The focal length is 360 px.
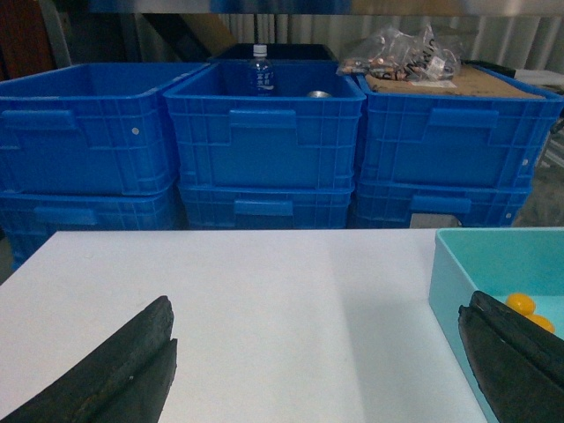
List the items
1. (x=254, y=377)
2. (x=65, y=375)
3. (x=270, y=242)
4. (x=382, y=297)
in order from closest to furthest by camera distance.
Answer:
(x=65, y=375) < (x=254, y=377) < (x=382, y=297) < (x=270, y=242)

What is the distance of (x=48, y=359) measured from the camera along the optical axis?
1.243ft

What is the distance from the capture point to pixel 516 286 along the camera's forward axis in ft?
1.482

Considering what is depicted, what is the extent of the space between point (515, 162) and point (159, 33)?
4.011 feet

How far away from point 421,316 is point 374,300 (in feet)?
0.190

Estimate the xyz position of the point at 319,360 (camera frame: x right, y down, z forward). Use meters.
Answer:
(0.030, 0.148, 0.376)

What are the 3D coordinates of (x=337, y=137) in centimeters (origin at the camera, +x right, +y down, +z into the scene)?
(7.6, -13.3, 57.3)

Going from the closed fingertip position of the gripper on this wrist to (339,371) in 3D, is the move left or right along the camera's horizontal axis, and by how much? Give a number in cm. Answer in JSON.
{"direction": "right", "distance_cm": 4.1}

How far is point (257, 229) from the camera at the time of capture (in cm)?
66.2

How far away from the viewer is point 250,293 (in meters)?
0.470

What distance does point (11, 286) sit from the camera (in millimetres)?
474

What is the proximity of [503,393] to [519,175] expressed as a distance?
660mm

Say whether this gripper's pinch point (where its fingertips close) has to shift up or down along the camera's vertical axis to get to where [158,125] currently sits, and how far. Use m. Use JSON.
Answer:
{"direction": "up", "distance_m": 0.173}

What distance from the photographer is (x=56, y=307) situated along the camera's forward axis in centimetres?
44.6

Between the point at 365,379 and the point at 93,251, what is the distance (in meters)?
0.436

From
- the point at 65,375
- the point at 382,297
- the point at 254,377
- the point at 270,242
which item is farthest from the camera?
the point at 270,242

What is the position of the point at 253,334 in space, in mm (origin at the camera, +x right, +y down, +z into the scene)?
(-43, 130, 408)

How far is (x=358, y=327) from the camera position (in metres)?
0.417

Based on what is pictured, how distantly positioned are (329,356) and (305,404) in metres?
0.061

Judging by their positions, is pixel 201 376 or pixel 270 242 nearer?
pixel 201 376

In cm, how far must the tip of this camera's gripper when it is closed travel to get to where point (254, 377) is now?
29.6

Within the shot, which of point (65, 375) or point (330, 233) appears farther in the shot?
point (330, 233)

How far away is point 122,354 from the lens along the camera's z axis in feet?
0.256

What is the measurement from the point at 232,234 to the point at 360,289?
0.231 meters

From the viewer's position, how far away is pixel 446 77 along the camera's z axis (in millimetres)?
765

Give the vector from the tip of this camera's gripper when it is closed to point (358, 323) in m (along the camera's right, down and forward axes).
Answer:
(0.071, 0.100, 0.321)
